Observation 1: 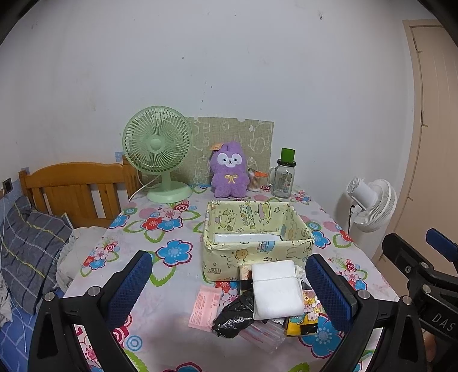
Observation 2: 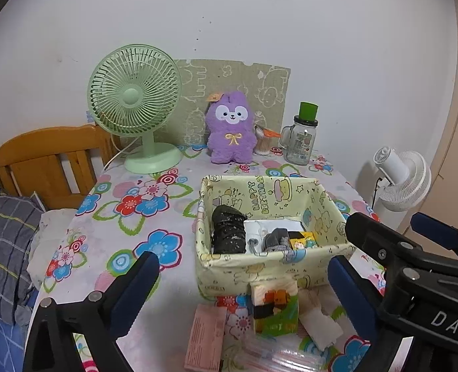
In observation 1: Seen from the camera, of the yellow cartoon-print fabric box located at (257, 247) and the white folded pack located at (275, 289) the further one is the yellow cartoon-print fabric box.
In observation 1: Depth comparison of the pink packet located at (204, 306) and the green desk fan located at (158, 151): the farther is the green desk fan.
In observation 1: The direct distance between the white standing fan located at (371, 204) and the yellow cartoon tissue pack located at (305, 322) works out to 76.6 cm.
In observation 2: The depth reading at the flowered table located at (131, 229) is 34.3 cm.
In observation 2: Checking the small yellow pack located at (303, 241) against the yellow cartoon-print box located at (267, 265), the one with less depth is the yellow cartoon-print box.
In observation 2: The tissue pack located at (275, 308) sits 19.7 cm from the camera.
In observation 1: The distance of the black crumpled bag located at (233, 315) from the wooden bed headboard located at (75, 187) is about 93.1 cm.
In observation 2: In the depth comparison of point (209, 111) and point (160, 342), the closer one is point (160, 342).
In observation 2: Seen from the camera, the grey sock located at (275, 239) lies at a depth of 26.2 cm.
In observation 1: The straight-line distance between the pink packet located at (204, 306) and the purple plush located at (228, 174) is 47.4 cm.
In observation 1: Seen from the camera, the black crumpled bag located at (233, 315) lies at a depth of 20.4 cm.
